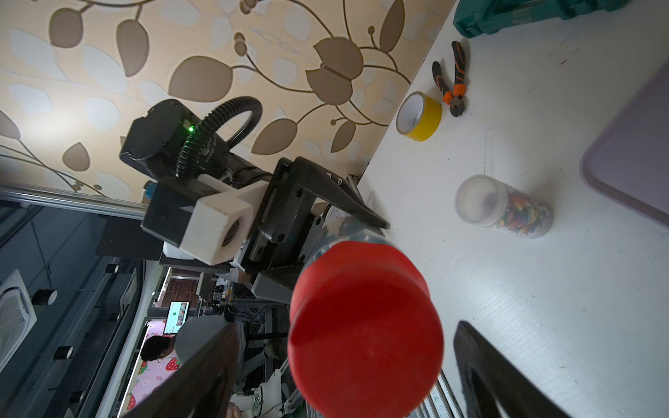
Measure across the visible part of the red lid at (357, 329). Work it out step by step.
True size: about 5.6 cm
Opposite edges: (290, 329), (441, 329)
Size in pixels = 441 - 290 = 151 px
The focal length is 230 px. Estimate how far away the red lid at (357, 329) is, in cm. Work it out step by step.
Depth = focal length * true size / size in pixels = 230 * 5.6 / 151 = 8.5 cm
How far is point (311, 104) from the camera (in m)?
0.657
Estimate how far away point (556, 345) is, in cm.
27.4
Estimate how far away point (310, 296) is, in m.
0.086
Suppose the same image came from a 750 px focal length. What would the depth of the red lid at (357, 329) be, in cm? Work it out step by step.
Depth = focal length * true size / size in pixels = 750 * 5.6 / 151 = 27.8 cm
